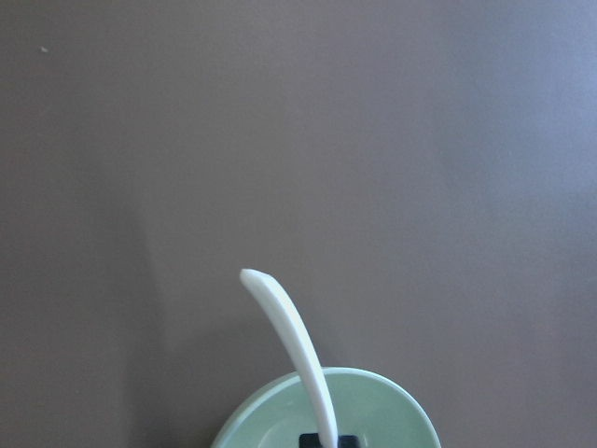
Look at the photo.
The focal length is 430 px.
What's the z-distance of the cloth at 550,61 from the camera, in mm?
Cloth not found.

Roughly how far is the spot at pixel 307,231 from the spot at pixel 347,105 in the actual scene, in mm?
94 mm.

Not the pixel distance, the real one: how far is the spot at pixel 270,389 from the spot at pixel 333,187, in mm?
134 mm.

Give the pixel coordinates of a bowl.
391,411

